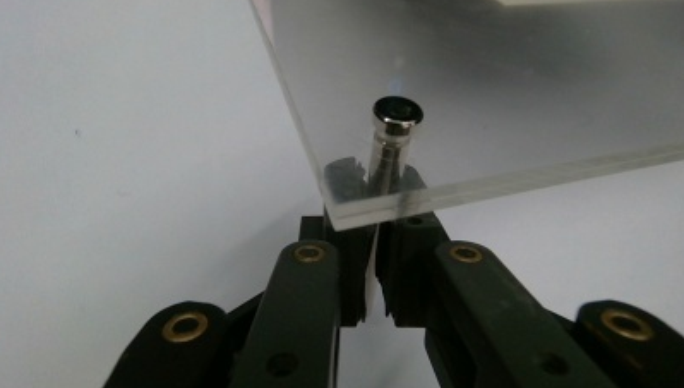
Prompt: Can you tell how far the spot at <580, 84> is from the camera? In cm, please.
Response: roughly 18.7 cm

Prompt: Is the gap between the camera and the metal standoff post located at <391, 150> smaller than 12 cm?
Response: yes

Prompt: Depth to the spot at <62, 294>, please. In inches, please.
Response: roughly 4.1 in

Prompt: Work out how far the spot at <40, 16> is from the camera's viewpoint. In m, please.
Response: roughly 0.167 m

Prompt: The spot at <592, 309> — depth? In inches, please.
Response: roughly 2.4 in

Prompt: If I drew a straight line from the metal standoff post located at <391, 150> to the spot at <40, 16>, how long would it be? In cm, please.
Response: roughly 18.5 cm

